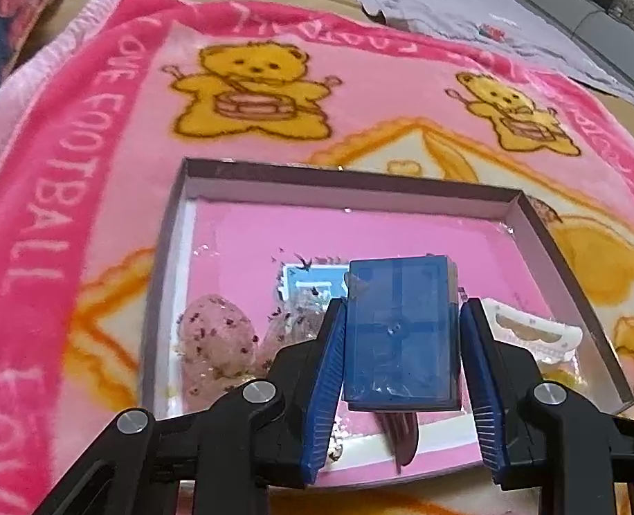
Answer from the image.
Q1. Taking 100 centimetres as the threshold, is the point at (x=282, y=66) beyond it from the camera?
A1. No

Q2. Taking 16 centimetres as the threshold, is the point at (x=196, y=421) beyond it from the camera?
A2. No

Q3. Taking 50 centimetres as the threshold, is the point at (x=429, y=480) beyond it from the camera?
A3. No

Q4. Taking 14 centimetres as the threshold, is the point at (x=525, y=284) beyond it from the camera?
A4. Yes

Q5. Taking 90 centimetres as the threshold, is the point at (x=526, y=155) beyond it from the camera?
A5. No

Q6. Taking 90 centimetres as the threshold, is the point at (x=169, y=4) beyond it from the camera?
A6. No

